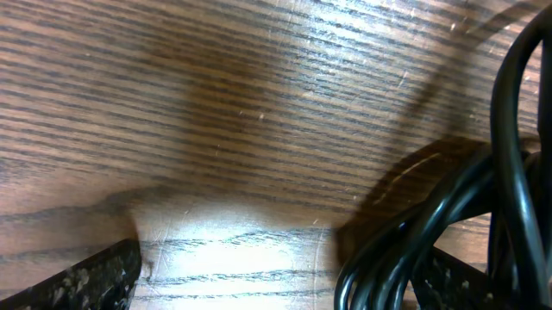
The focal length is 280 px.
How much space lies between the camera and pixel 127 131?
8.5 cm

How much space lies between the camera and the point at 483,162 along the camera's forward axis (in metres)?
0.08

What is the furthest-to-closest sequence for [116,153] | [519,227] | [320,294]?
[320,294]
[116,153]
[519,227]

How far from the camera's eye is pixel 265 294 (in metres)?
0.11

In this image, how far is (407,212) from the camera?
0.09 meters

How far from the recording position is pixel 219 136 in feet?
0.29

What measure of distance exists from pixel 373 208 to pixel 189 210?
65 millimetres

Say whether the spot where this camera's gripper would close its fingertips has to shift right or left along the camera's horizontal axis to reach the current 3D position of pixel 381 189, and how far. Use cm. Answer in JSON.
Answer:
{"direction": "right", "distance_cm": 3.8}

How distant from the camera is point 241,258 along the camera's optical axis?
10.2cm

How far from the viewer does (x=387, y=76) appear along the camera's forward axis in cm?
8.7

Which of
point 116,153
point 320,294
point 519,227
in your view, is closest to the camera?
point 519,227

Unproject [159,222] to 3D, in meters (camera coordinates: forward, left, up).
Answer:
(0.095, 0.040, -0.023)

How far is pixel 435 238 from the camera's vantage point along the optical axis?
0.09 meters

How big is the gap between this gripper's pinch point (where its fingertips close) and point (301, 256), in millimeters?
14

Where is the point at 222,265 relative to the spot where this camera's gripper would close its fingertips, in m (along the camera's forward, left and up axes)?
(0.007, 0.019, -0.007)

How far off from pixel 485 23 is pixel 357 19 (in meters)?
0.04

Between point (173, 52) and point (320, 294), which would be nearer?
point (173, 52)

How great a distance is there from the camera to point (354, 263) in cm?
9.6

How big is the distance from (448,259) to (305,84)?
0.06 metres

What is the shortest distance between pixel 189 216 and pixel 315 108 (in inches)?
2.18

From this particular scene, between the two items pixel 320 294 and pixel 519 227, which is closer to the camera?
pixel 519 227

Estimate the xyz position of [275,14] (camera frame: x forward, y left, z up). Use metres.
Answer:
(0.079, 0.000, 0.040)

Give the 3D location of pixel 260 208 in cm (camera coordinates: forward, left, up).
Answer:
(9.7, 0.6, -1.8)

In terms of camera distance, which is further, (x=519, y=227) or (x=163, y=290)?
(x=163, y=290)

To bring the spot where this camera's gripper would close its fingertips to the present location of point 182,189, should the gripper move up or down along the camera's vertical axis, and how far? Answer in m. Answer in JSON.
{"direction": "up", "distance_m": 0.023}

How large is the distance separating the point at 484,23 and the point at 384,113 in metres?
0.04

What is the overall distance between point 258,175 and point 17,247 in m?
0.09
